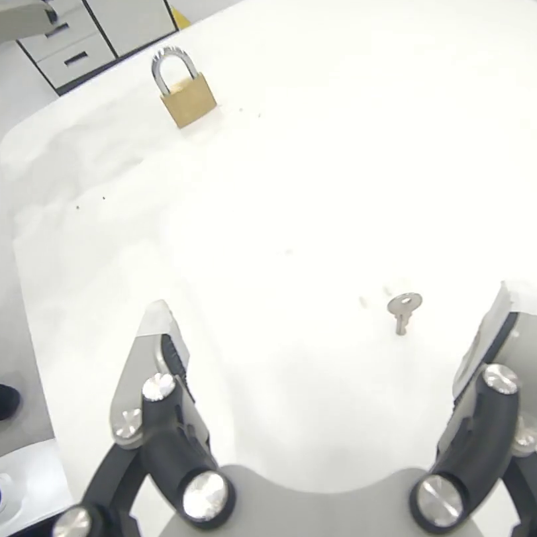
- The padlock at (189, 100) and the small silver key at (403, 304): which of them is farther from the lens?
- the padlock
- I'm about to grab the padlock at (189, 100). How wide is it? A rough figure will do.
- approximately 4 cm
